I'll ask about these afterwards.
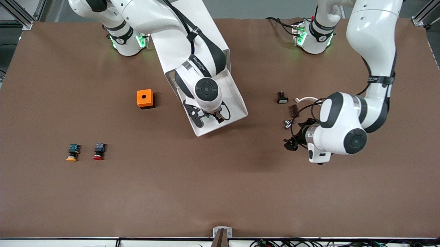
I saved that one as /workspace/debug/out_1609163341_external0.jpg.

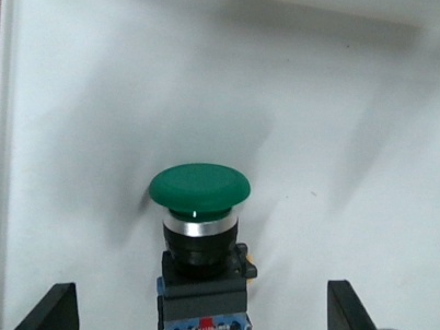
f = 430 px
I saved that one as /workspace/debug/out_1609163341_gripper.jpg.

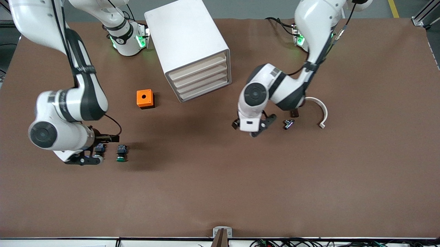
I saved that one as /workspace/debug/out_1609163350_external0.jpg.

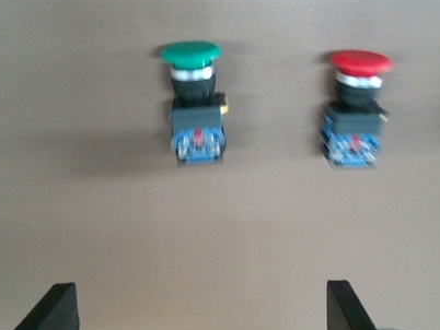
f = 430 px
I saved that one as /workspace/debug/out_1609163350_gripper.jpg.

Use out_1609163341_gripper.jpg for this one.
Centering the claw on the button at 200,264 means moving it 0.001 meters left and 0.010 meters up.
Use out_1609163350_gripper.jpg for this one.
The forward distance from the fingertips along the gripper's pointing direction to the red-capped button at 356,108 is 0.128 meters.
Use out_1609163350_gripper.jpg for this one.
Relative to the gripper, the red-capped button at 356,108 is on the right.
